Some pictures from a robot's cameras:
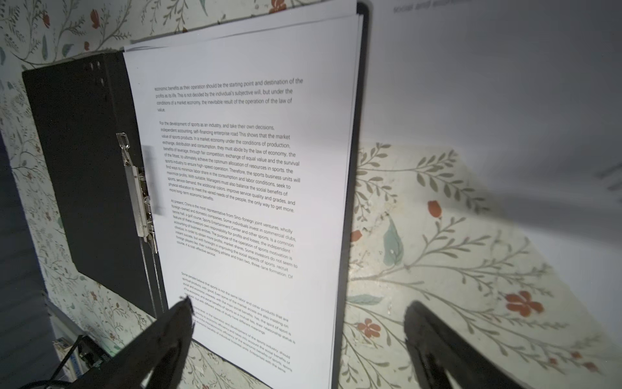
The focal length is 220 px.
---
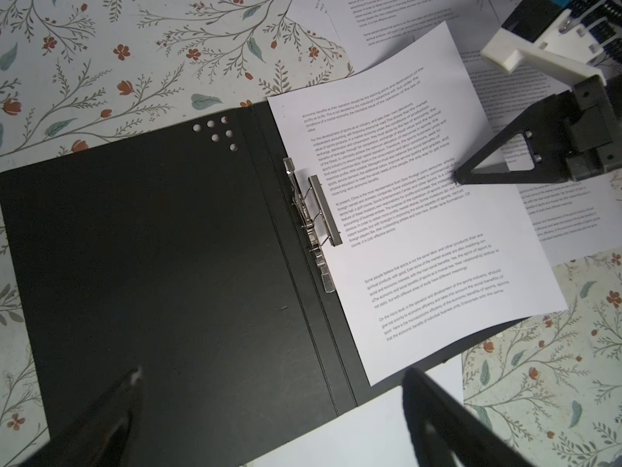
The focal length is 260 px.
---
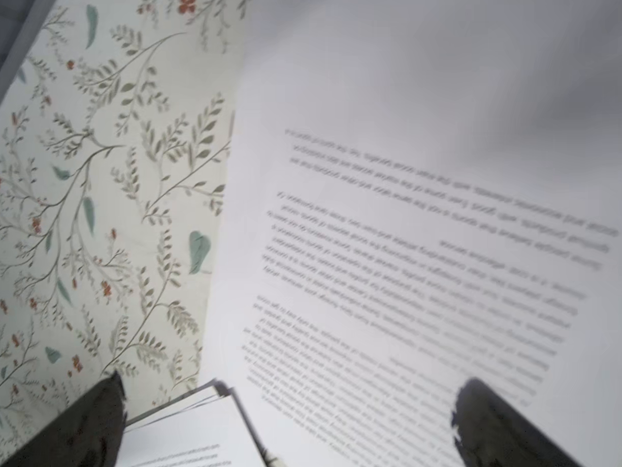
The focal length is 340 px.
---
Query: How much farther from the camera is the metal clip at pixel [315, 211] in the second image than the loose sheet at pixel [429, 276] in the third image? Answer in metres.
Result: 0.119
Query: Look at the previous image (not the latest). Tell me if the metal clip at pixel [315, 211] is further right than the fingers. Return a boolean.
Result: True
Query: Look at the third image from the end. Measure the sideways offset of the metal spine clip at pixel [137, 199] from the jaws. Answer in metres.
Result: left 0.165
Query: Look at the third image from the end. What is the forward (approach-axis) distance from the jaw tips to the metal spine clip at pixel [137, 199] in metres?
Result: 0.137
